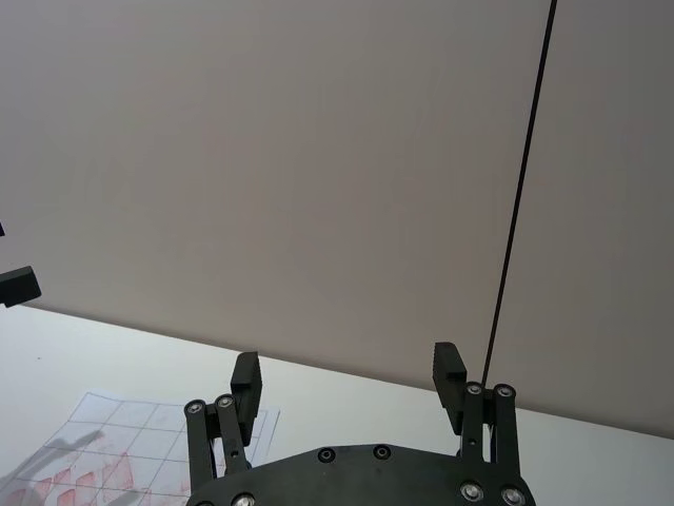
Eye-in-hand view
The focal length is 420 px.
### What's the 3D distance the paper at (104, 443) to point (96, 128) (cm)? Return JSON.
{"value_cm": 33.8}

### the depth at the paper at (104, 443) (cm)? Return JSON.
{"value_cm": 38.0}

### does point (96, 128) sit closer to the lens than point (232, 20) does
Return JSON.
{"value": false}

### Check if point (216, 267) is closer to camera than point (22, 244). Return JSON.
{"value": true}

